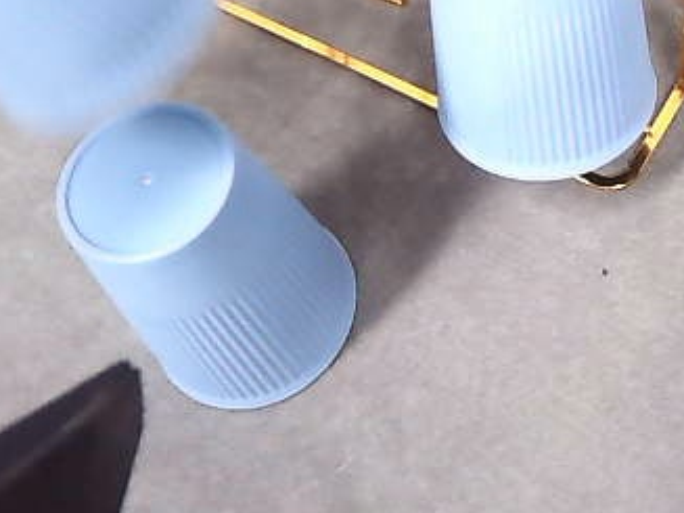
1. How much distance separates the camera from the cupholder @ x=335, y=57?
That's 42.8 cm.
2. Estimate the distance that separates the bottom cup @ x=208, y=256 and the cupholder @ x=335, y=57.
Roughly 16.8 cm in a straight line.
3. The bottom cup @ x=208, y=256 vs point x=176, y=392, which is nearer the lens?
The bottom cup @ x=208, y=256.
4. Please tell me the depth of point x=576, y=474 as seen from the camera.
The camera is 33.1 cm from point x=576, y=474.
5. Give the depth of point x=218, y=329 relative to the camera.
About 32.0 cm from the camera.
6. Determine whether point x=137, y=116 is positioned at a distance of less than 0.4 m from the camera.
Yes.
